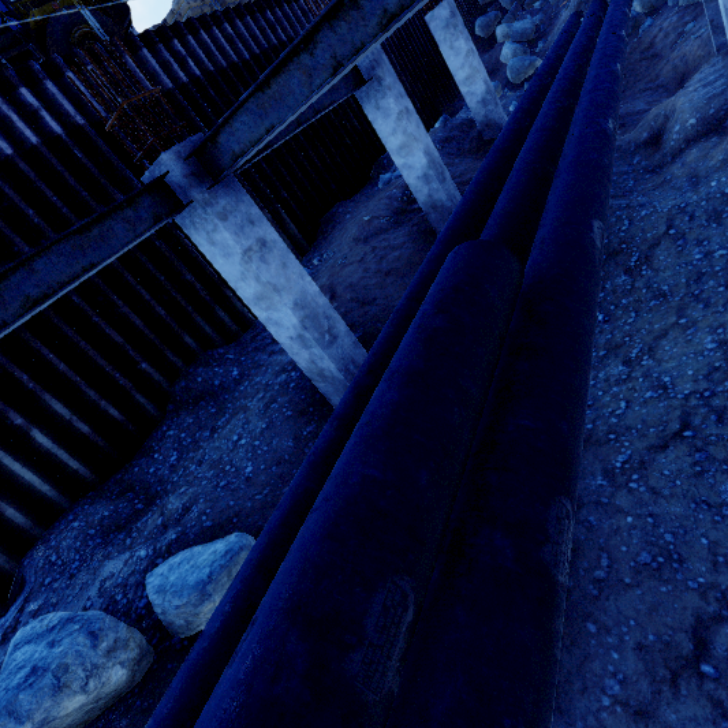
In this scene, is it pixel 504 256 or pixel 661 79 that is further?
pixel 661 79

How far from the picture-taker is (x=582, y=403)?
10.1ft

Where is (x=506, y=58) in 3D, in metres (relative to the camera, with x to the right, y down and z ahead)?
(6.48, -14.05, 19.65)

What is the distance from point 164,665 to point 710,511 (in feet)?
16.6

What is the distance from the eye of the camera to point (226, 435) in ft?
23.1

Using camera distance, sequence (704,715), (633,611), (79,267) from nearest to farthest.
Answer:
(704,715), (633,611), (79,267)

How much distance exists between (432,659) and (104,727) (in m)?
3.93

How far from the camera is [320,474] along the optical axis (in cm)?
366

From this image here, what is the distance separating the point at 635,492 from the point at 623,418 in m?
1.02

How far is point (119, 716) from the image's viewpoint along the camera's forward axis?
13.5ft

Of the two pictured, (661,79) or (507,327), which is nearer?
(507,327)

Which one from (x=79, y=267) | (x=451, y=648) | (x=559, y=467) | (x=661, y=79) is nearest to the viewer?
(x=451, y=648)

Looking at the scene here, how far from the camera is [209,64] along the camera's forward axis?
10.3m

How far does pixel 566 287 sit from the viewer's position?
371 cm

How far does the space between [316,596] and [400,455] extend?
0.76 meters

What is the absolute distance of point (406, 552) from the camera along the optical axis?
2018 millimetres

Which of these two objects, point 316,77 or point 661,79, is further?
point 661,79

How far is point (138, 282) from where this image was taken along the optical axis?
8.31 metres

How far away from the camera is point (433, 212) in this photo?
9.02m

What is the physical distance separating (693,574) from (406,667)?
99.0 inches

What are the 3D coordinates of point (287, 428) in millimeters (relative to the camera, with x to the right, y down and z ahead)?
(-1157, 946, 6562)

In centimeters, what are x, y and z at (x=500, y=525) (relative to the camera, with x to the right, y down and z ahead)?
(71, 84, 238)

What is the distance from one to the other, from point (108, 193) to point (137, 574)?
6.85 m
